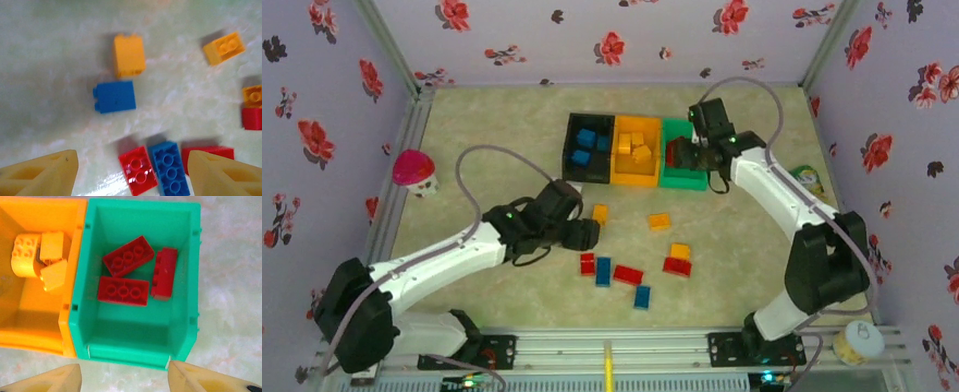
1. how far forward along the tool axis is the green plastic bin at <129, 329> relative to the finger tips
Round it.
13 cm.
2. Determine how far the end effector tips are from the orange plastic bin at <22, 324>. Round it.
21 cm.
3. Give the horizontal offset in the image from the fingertips to the green plastic bin at <129, 329>. Round it.
Right 1 cm.
